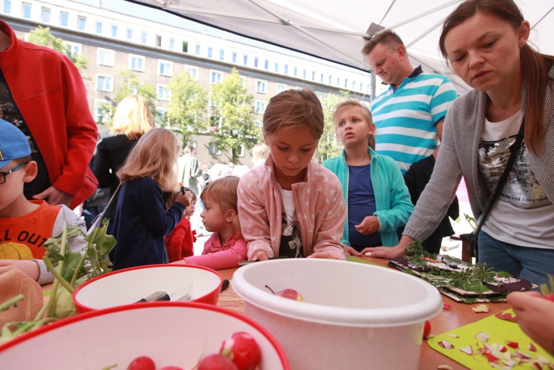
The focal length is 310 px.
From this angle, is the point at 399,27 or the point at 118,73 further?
the point at 118,73

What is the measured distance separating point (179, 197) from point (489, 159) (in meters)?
1.60

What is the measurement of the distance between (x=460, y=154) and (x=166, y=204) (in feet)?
5.18

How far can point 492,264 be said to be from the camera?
1167mm

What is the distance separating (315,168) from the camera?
46.7 inches

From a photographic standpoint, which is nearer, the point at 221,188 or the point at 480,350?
the point at 480,350

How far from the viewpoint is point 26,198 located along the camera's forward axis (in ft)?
3.92

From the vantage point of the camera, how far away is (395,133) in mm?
1887

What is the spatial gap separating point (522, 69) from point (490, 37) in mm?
197

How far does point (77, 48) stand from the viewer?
18.4 metres

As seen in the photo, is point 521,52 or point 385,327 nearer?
point 385,327

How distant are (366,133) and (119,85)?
778 inches

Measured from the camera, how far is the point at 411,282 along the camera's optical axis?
0.39 metres

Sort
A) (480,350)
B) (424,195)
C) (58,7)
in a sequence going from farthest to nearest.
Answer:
1. (58,7)
2. (424,195)
3. (480,350)

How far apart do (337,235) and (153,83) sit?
22.1m

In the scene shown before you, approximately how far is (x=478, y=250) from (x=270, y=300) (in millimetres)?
1251

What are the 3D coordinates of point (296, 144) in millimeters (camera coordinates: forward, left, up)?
(1011, -63, 132)

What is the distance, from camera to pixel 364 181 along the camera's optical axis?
169 centimetres

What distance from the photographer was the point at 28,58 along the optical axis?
1.22 metres

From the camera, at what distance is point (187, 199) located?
1948mm

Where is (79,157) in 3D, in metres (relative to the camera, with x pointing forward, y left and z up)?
(1.36, 0.86, 0.12)

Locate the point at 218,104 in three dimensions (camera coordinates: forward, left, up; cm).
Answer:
(1968, 371, 504)

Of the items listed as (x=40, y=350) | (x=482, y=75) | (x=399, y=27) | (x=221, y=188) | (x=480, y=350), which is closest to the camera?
(x=40, y=350)
